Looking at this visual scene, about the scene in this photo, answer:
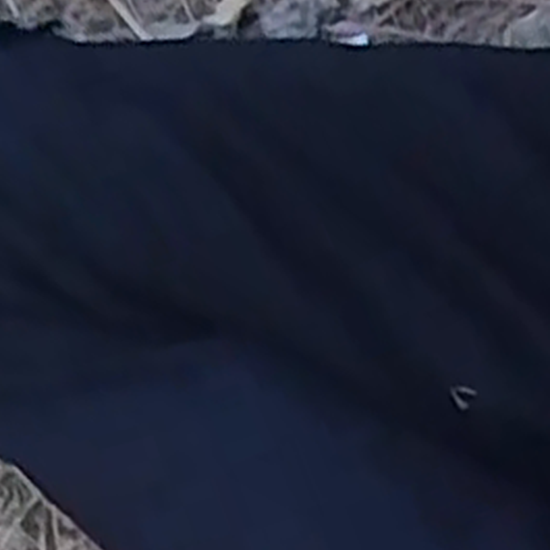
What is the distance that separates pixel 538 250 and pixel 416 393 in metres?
0.069

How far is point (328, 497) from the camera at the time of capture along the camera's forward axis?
16.49 inches

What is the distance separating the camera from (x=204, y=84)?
43.7 cm

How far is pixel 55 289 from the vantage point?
41.6cm

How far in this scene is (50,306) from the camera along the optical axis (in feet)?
1.369

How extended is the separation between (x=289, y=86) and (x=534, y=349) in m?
0.121

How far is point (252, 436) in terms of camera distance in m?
0.417

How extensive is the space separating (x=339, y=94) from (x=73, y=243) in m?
0.105

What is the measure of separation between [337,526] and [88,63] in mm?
173

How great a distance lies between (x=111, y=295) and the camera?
418mm

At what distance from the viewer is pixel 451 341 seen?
428mm

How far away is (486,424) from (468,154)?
3.66 inches

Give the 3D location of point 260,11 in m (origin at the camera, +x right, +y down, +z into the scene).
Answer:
(-0.007, -0.125, 0.626)

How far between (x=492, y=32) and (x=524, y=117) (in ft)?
0.576

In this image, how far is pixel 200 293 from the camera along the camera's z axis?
423mm

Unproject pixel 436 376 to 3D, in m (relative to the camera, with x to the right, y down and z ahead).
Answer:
(0.053, 0.033, 0.424)

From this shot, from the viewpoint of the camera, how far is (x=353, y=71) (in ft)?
1.508

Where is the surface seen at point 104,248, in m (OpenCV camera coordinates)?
(-0.054, -0.008, 0.414)
